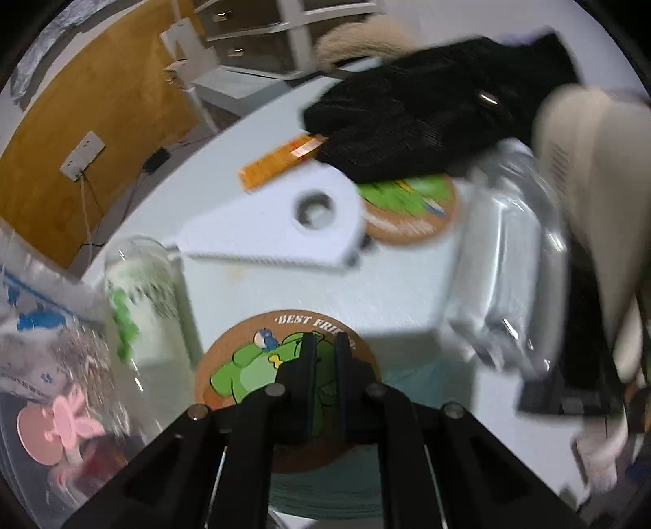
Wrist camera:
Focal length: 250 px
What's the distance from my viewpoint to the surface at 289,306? 19.3 centimeters.
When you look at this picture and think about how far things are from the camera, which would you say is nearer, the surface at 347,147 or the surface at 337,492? The surface at 337,492.
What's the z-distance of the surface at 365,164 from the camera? 18.4 centimeters.
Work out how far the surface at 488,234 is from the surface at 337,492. 20.8 centimeters.
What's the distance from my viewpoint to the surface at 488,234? 13.7 centimeters.
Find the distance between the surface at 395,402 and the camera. 6.9 centimeters.
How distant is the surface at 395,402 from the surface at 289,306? 13.5 centimeters.
